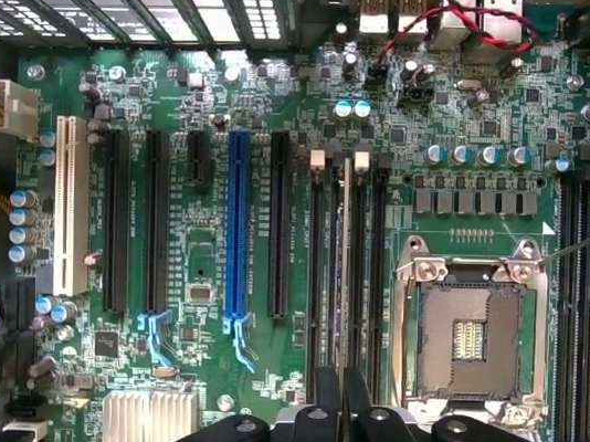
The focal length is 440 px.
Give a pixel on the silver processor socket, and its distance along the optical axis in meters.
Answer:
(471, 339), 0.215 meters

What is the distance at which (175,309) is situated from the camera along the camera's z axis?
0.22 metres

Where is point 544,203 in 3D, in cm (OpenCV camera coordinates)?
(12.4, -0.9, 21.2)

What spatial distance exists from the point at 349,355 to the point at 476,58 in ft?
0.52

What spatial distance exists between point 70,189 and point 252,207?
87mm

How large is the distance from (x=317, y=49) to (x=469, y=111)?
0.268ft

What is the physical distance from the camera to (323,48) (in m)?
0.22

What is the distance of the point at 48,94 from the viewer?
0.22 metres

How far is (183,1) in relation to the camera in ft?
0.56

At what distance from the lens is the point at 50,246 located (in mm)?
223

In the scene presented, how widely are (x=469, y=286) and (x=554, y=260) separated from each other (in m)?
0.04

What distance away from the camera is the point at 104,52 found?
0.22 meters

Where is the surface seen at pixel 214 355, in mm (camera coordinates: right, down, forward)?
(-40, 68, 220)

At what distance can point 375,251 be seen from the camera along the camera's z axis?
0.702 ft

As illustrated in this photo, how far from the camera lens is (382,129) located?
0.709 ft
